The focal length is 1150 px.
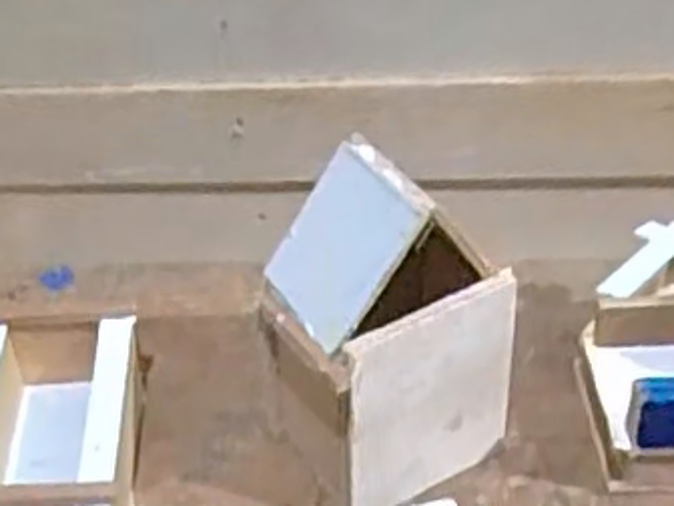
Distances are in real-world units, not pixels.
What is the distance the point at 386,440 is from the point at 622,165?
25.3 centimetres

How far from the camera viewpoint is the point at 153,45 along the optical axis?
67.7cm

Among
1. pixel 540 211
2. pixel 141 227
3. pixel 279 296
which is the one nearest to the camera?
pixel 279 296

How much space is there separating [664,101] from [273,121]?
236 millimetres

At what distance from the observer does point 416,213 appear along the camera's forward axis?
1.748 feet

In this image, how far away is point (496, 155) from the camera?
709 mm

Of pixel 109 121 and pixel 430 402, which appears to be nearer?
pixel 430 402

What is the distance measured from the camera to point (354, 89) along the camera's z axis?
0.69 meters

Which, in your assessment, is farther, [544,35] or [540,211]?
[540,211]

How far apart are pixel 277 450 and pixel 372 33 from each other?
0.25 meters

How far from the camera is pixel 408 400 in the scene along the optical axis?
0.58 m

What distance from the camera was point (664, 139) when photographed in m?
0.72

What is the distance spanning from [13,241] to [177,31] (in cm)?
20.5

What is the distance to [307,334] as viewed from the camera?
0.56 m

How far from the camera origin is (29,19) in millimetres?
664

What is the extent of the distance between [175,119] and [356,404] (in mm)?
239

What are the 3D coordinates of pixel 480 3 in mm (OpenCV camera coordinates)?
(81, -142, 660)

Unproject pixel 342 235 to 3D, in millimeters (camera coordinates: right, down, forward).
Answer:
(2, -8, 558)

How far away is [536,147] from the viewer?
71.3 cm

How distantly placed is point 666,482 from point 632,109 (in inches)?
8.81

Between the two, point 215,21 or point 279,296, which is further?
point 215,21

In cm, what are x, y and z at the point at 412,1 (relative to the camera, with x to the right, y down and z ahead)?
(4.3, -14.3, 66.1)

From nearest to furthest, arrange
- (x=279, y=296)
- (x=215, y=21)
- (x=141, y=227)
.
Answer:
(x=279, y=296)
(x=215, y=21)
(x=141, y=227)
